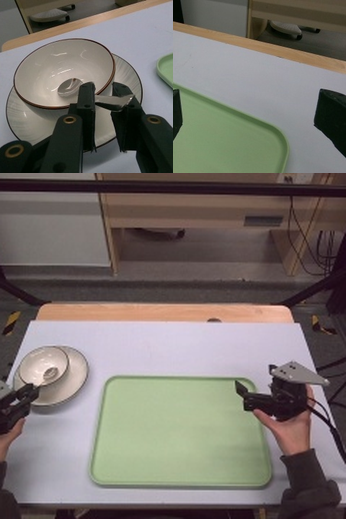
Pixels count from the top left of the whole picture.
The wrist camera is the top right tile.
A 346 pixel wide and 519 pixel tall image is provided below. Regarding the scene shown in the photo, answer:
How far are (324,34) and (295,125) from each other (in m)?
1.870

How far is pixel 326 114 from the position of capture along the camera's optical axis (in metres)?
0.096

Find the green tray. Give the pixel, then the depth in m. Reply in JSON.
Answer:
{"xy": [189, 143], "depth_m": 0.204}

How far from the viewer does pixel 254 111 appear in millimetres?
263

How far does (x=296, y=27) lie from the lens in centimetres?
176.2

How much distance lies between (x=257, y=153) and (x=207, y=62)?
0.756ft

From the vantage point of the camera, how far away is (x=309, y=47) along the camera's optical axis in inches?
64.61

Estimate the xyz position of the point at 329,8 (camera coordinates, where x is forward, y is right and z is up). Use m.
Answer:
(1.191, 0.487, 0.552)

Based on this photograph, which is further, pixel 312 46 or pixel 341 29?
pixel 312 46

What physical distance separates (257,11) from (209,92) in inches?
49.21

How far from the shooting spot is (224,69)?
1.104 feet

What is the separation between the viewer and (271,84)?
31.9 centimetres

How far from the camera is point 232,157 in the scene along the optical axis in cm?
19.9

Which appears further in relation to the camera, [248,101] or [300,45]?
[300,45]

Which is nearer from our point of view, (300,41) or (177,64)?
(177,64)

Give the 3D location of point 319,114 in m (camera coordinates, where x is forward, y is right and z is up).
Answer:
(0.102, 0.036, -0.017)

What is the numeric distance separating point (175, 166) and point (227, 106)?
0.110m

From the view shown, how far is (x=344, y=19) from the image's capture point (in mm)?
1202
